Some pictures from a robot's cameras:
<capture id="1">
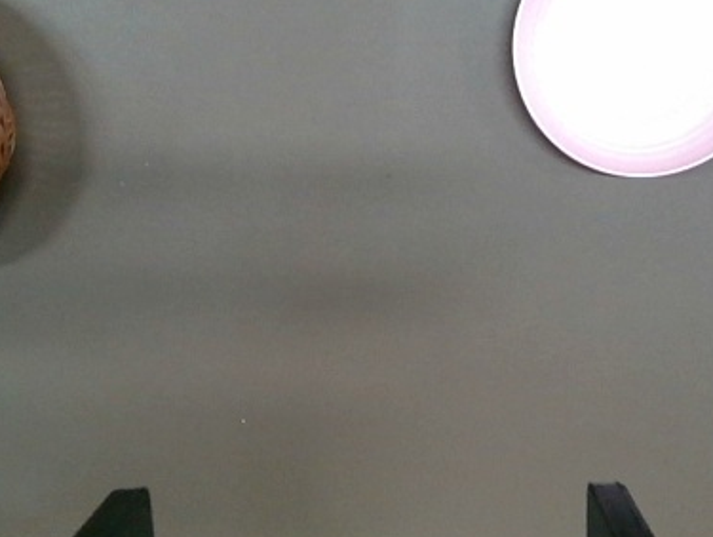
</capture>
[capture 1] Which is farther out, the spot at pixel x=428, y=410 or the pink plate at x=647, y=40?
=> The spot at pixel x=428, y=410
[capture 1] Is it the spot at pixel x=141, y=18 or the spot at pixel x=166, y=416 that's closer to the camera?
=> The spot at pixel x=141, y=18
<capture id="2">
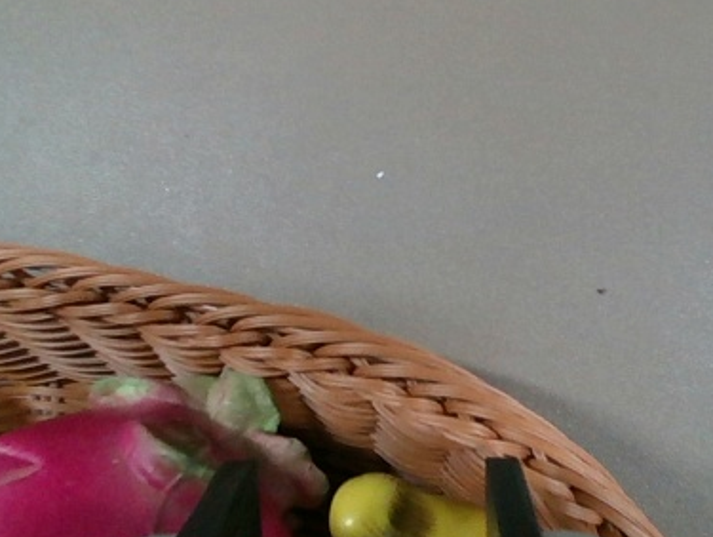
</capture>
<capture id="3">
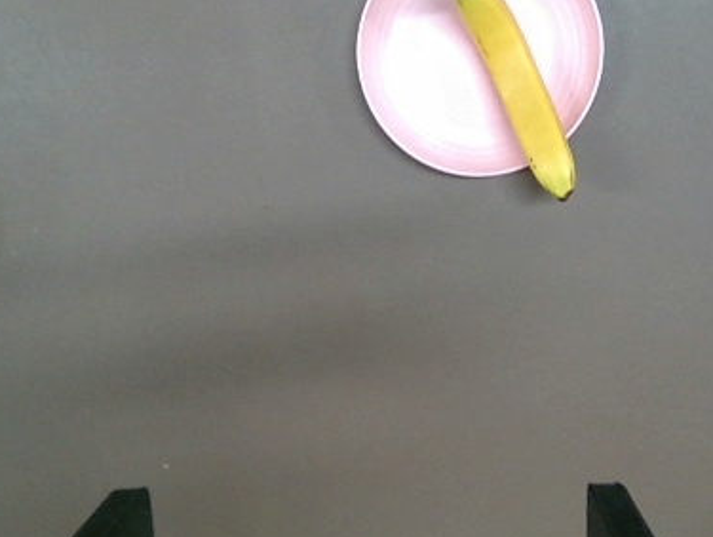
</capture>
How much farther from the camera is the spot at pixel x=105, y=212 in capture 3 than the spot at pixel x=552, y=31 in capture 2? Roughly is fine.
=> 0.41 meters
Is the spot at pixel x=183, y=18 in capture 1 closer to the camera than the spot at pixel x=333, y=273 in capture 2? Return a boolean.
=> False
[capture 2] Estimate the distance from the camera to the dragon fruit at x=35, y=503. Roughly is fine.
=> 0.17 meters
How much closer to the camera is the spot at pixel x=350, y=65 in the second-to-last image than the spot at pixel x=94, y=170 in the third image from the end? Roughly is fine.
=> 0.39 meters
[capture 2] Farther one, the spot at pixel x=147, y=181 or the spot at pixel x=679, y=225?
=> The spot at pixel x=147, y=181
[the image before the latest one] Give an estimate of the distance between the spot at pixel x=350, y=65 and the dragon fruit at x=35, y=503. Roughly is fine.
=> 0.17 meters
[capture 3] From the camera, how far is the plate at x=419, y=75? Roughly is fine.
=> 0.59 meters
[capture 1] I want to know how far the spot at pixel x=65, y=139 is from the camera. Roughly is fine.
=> 0.65 meters
